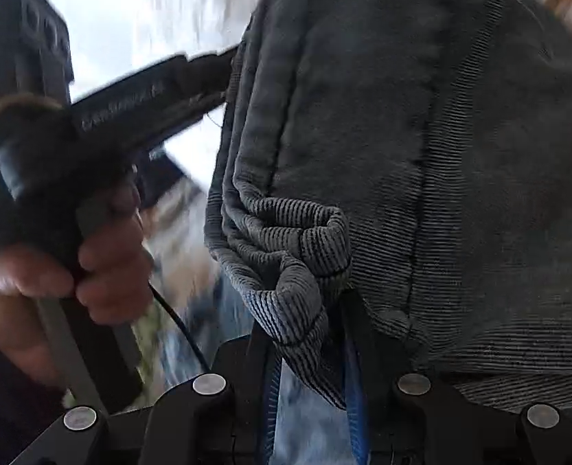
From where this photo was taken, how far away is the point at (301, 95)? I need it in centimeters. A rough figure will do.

around 13 cm

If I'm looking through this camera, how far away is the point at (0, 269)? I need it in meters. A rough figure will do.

around 0.15 m

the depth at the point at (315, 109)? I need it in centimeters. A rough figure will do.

around 13 cm

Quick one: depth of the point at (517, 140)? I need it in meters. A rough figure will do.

around 0.13 m

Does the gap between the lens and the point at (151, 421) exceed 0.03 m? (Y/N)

Y

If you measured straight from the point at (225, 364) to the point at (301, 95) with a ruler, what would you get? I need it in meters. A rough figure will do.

around 0.09 m

